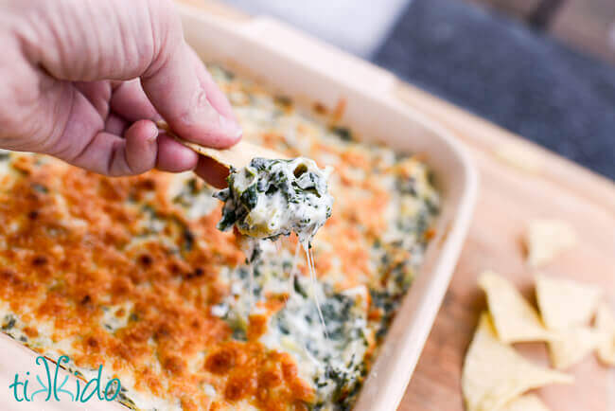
The longest visible dimension of the scoop of dip is 4.1 cm.
The segment joining the tortilla chip located at (226,154) and the scoop of dip located at (276,199) has a length of 3.7 cm.
